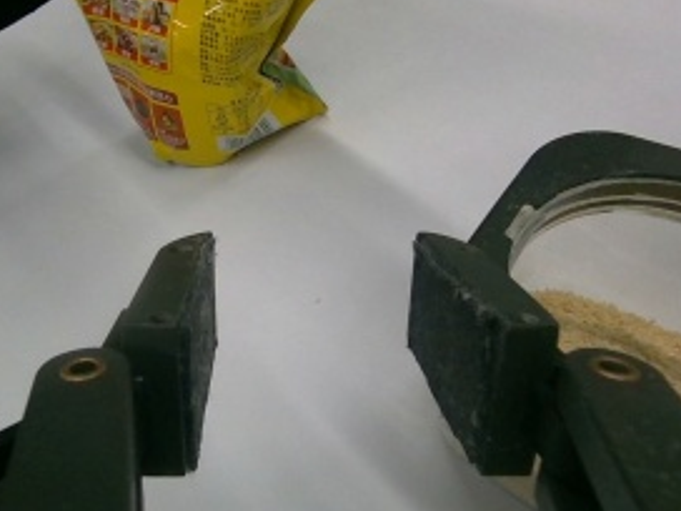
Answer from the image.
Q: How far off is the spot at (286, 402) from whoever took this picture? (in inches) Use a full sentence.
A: The spot at (286, 402) is at a depth of 8.0in.
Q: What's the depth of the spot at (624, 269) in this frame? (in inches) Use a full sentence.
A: The distance between the lens and the spot at (624, 269) is 8.3in.
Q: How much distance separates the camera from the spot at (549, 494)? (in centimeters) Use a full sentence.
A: The camera is separated from the spot at (549, 494) by 7.4cm.
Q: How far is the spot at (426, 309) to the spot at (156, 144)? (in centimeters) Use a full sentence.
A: The vector from the spot at (426, 309) to the spot at (156, 144) has a length of 21.2cm.
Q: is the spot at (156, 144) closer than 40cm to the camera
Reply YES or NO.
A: YES
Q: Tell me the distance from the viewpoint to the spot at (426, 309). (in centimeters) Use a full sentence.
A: The distance between the lens and the spot at (426, 309) is 9.9cm.
